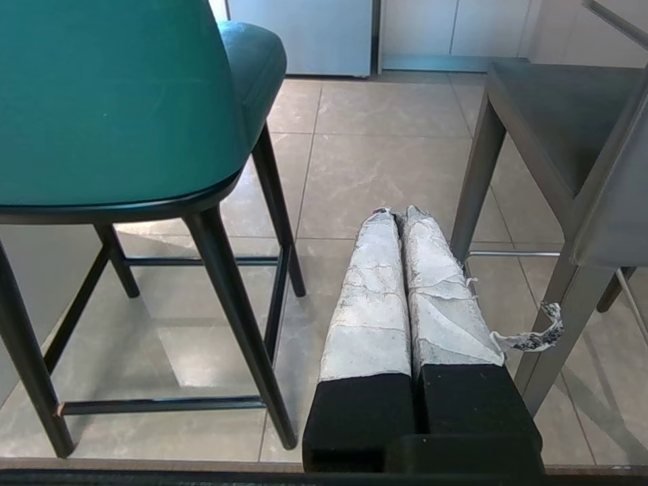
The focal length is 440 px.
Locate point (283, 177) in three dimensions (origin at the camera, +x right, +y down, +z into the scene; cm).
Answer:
(-13.0, -21.5, 146.0)

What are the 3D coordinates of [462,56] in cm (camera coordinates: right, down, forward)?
(64.8, -87.5, 200.5)

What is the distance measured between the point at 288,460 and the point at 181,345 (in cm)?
34.7

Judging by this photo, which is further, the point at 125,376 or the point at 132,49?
the point at 125,376

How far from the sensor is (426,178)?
1.428m

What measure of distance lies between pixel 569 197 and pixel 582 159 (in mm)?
72

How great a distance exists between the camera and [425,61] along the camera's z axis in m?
2.041

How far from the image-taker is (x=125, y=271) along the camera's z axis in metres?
0.998

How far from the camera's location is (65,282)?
1043 mm

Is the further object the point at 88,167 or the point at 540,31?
the point at 540,31

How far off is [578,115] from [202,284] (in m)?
0.881

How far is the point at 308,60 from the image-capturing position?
196.9 cm

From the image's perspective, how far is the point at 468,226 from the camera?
2.718 feet

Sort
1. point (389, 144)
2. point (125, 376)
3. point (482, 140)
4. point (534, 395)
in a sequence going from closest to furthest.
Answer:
point (534, 395), point (482, 140), point (125, 376), point (389, 144)

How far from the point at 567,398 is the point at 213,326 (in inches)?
29.95

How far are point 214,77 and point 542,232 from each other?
1.093 metres

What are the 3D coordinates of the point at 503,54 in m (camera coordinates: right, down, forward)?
(0.843, -0.885, 1.987)

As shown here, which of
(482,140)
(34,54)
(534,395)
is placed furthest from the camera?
(482,140)

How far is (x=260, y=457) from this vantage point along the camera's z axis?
0.780m

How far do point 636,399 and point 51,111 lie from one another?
104.1cm

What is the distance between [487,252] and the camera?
1128 mm

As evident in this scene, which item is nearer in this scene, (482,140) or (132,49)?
(132,49)

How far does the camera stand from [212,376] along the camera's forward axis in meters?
0.903
